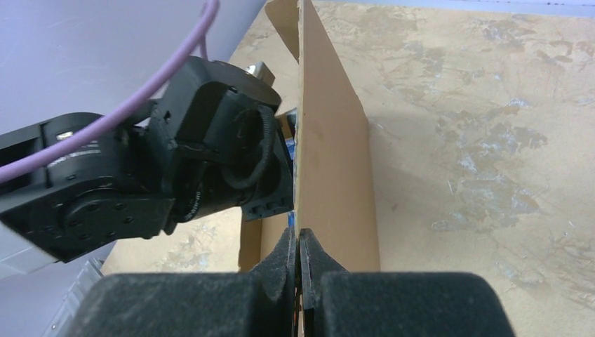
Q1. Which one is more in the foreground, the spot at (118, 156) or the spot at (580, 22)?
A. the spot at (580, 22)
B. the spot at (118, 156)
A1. B.

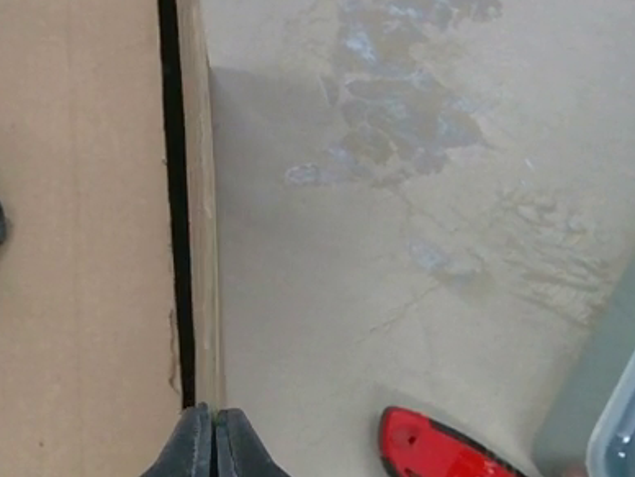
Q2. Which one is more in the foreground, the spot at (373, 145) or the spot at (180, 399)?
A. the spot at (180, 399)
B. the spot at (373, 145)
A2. A.

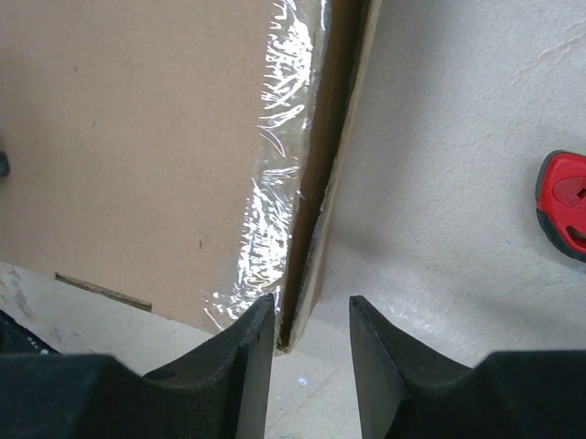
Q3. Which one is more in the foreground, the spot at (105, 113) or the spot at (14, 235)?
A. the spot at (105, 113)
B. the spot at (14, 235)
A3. A.

